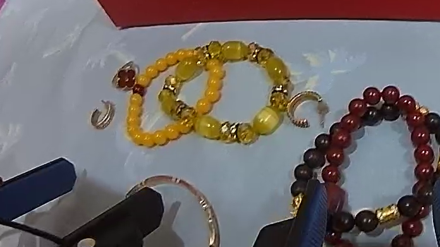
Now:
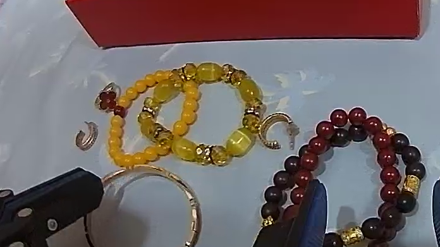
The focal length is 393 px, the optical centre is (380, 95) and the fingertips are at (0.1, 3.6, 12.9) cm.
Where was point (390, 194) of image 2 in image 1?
[424, 172]
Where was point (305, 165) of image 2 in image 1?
[337, 142]
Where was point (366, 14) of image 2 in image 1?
out of view
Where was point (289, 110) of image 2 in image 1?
[319, 89]
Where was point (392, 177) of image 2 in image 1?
[426, 155]
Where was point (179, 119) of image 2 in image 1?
[203, 97]
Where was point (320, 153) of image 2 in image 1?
[352, 131]
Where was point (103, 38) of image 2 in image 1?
[122, 17]
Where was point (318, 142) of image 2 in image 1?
[350, 119]
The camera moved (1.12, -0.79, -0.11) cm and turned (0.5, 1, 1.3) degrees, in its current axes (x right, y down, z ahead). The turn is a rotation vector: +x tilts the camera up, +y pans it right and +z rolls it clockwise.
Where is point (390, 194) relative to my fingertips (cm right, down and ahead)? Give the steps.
In image 1: (424, 172)
Lens distortion: small
Without the rotation = (424, 172) rotated by (-0.5, -1, -1.3) degrees = (419, 174)
Parallax in x = 419 − 390 = 29 px
Pixels from centre = 419 − 380 = 39 px
Depth = (focal length × move right − pixels from centre × move ahead) / parallax = (393 × 1.12 − 39 × (-0.11)) / 29 = (440.16 − (-4.29)) / 29 = 444.45 / 29 = 15.3 cm
Right of the camera = (x − centre x) × depth / focal length = (390 − 380) × 15.3 / 393 = 0.4 cm
Down from the camera = (y − centre y) × depth / focal length = (194 − 95) × 15.3 / 393 = 3.9 cm
From the fingertips = (right, down, depth) − fingertips = (0.4, 3.9, 15.3) − (0.1, 3.6, 12.9) = (0.3, 0.3, 2.4) cm
Is that point where the fingertips would close? no
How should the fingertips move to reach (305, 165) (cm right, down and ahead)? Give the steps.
In image 1: (337, 142)
Lens distortion: small
Without the rotation = (337, 142) rotated by (-0.5, -1, -1.3) degrees = (331, 147)
Parallax in x = 331 − 305 = 26 px
Pixels from centre = 331 − 380 = -49 px
Depth = (focal length × move right − pixels from centre × move ahead) / parallax = (393 × 1.12 − (-49) × (-0.11)) / 26 = (440.16 − 5.39) / 26 = 434.77 / 26 = 16.7 cm
Right of the camera ≈ -3.3 cm
Down from the camera ≈ 3.1 cm
From the fingertips = (right, down, depth) − fingertips = (-3.3, 3.1, 16.7) − (0.1, 3.6, 12.9) = (-3.4, -0.5, 3.8) cm
Is that point where the fingertips would close? no
